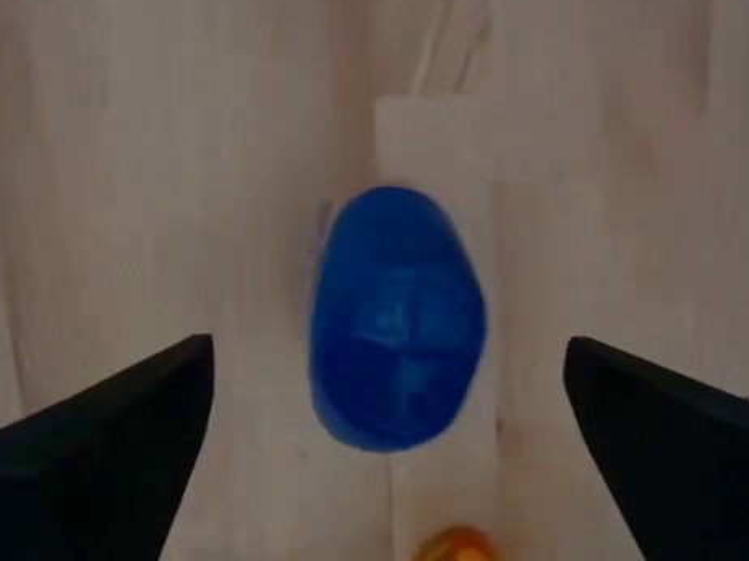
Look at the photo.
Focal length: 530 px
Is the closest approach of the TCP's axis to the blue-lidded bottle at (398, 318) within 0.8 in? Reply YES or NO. YES.
